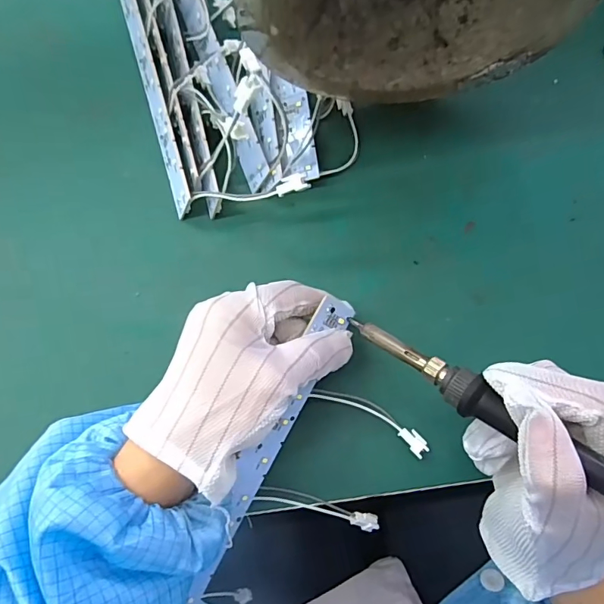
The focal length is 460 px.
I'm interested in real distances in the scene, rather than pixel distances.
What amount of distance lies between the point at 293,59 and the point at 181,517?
0.856 feet

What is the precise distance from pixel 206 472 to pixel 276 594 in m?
0.312

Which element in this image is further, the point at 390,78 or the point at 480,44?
the point at 390,78

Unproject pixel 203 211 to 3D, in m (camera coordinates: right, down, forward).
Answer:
(-0.066, -0.060, 0.325)

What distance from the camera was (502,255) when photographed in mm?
290

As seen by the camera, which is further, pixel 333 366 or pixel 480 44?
pixel 480 44

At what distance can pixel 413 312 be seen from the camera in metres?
0.289

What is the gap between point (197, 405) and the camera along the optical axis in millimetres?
214

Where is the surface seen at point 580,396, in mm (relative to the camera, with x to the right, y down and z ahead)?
(115, 39, 180)

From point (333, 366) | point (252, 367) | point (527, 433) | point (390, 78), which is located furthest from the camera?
point (390, 78)

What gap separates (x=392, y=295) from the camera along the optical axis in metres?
0.295

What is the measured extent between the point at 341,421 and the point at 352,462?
0.025 metres

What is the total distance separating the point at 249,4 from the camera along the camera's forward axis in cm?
23.7

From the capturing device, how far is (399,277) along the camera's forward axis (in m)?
0.299

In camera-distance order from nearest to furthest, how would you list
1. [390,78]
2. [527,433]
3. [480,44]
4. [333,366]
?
1. [527,433]
2. [333,366]
3. [480,44]
4. [390,78]

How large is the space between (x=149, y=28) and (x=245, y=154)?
0.383ft

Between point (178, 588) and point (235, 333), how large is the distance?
124 millimetres

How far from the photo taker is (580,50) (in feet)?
1.063

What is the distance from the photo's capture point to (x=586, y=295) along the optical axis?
27.1 centimetres

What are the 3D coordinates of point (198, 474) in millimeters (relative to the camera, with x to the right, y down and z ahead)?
(-46, 78, 207)

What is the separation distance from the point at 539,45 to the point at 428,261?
133 millimetres

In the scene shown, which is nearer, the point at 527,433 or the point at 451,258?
the point at 527,433

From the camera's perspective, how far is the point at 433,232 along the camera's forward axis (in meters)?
0.303
